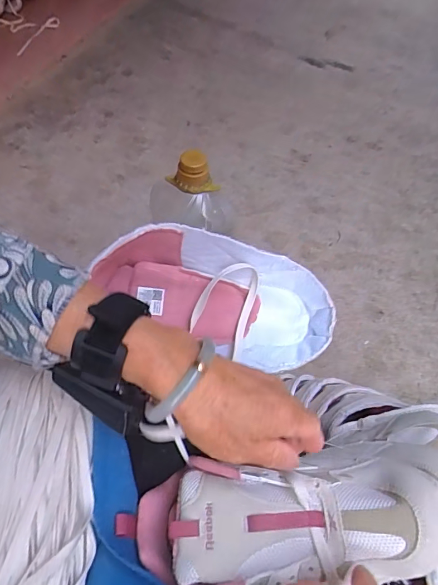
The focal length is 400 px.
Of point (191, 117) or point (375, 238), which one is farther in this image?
point (191, 117)

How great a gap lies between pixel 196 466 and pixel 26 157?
107.3 cm

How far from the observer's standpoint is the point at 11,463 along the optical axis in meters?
0.300

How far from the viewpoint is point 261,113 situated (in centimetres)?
134.7

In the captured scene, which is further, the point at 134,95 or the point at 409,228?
the point at 134,95

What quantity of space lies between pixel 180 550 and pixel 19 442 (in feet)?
0.479

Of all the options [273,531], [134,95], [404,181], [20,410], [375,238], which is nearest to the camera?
[273,531]

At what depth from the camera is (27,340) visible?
254 mm

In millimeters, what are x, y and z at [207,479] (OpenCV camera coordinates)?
(-9, 151, 325)

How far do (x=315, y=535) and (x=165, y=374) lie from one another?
16.7cm

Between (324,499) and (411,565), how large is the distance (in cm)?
6.8

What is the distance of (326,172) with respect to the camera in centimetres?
114.0

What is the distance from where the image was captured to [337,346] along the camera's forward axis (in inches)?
32.71

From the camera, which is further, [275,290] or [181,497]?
[275,290]

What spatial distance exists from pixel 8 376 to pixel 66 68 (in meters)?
1.491

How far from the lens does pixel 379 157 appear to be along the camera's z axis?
1.208 metres

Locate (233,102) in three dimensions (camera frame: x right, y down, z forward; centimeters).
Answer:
(4.7, -63.2, 133.7)

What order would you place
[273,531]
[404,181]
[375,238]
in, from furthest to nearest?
[404,181]
[375,238]
[273,531]

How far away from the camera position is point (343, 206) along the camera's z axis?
107.0 cm

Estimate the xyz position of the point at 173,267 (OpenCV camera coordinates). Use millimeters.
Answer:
(-44, -24, 389)

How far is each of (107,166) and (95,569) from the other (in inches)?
39.28

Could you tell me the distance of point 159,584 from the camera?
0.311 metres

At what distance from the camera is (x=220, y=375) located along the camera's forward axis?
262mm
